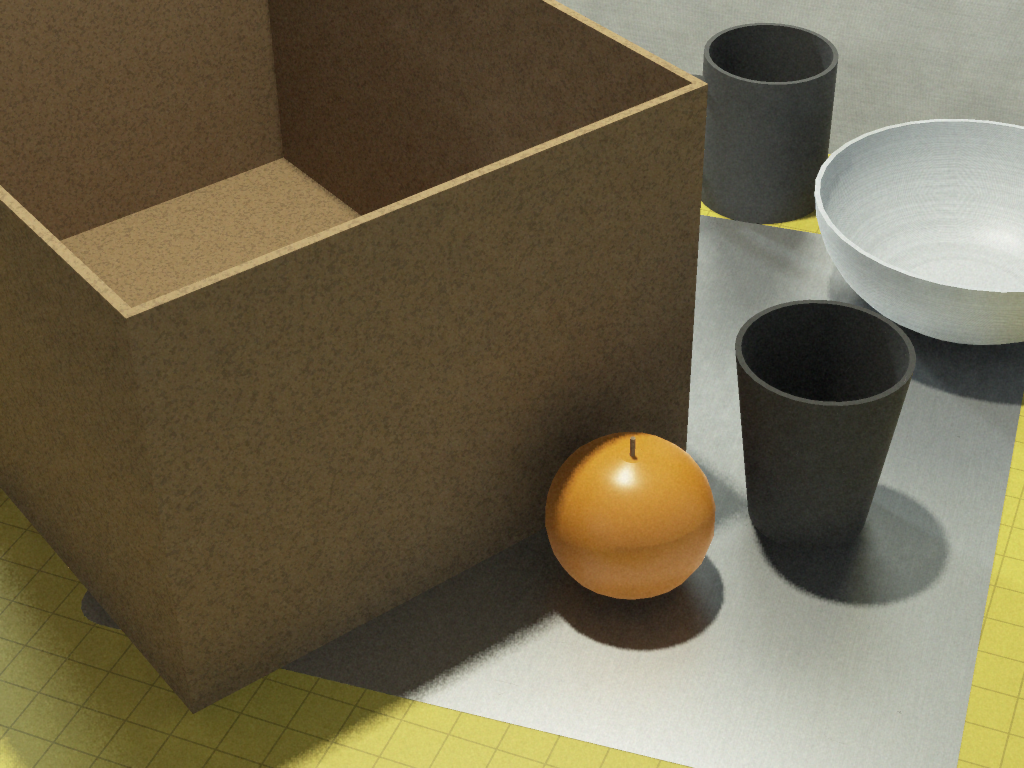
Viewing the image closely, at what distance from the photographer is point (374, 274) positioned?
0.771 metres

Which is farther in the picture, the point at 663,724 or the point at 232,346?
the point at 663,724

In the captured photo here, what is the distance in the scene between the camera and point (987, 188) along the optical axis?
1.127 meters

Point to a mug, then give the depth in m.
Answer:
(766, 120), 1.114 m

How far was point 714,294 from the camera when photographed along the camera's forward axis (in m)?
1.096

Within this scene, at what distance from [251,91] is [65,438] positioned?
413 millimetres

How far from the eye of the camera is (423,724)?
828 millimetres

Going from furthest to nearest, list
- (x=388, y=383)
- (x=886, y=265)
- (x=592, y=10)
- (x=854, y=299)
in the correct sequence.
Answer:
(x=592, y=10), (x=854, y=299), (x=886, y=265), (x=388, y=383)

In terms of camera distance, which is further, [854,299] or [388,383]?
[854,299]

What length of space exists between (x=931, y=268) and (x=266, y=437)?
49.5 cm

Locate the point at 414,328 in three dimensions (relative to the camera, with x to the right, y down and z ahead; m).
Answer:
(-0.043, -0.024, 0.802)

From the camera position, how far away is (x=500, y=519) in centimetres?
90.6

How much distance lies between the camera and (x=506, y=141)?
99.4cm

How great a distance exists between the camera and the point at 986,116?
1.462 meters

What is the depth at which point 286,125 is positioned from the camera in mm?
1202

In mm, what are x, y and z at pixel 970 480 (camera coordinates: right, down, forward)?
(239, 50, 958)

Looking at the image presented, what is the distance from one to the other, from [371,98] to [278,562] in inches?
14.68

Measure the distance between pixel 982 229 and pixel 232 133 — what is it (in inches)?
18.83
